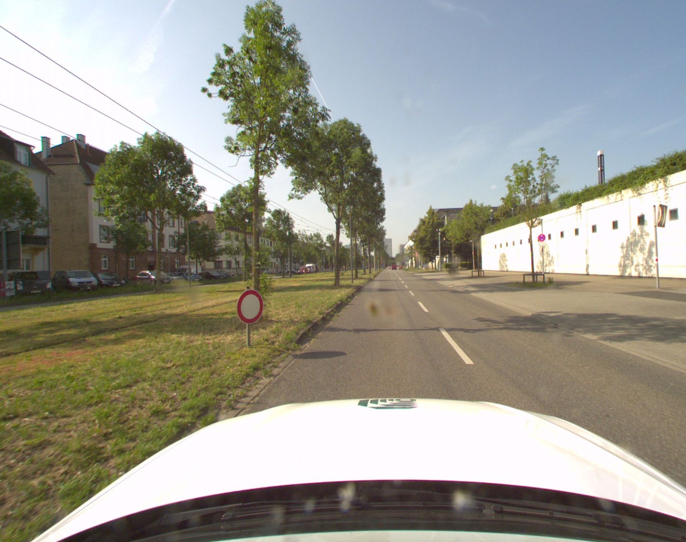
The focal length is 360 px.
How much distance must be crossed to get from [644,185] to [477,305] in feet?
50.1

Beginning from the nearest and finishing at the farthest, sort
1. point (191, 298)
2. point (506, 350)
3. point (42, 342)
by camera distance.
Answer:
point (506, 350) → point (42, 342) → point (191, 298)

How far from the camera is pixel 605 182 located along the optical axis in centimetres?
2307

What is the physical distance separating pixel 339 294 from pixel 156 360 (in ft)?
34.7

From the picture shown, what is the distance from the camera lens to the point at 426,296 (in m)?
16.5

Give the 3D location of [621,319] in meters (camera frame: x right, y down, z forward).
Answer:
(6.89, 1.19, 8.06)

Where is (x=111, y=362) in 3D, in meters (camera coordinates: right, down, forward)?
(-3.30, 1.30, 5.61)

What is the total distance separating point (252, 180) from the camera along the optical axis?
28.4ft

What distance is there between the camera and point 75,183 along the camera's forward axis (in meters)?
45.8

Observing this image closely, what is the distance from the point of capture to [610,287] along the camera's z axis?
15.4m

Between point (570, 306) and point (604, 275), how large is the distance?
16.5 metres

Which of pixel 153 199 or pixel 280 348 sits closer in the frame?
pixel 280 348

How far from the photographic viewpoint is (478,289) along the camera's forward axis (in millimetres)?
19405

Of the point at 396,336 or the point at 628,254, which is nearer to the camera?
the point at 396,336

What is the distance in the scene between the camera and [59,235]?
46125 mm

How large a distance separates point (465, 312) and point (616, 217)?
18450mm

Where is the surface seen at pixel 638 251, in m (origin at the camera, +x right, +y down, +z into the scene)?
(17.89, -1.14, 19.54)

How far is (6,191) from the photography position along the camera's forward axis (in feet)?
82.7

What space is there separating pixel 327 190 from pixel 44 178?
3331 centimetres

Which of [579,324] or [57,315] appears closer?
[579,324]

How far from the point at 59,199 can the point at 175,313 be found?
148ft

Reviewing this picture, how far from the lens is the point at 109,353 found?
6.20 metres

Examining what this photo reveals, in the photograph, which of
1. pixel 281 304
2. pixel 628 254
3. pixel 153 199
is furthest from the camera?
pixel 153 199
